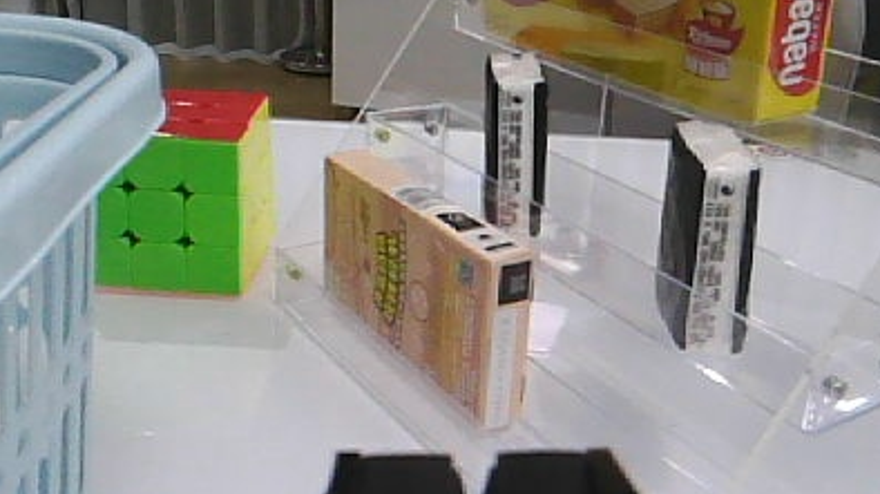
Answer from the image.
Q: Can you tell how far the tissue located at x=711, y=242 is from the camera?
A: around 0.398 m
